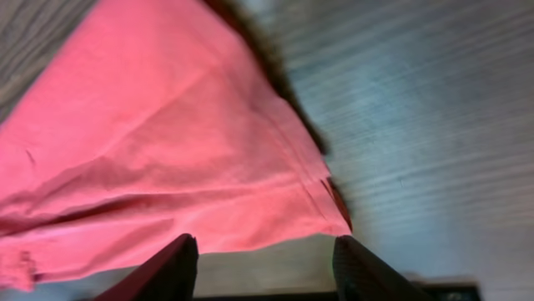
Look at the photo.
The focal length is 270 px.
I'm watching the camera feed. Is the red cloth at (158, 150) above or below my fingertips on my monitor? Above
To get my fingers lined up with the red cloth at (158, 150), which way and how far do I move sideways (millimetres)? Left 70 mm
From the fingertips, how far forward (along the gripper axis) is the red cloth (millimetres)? ~89 mm
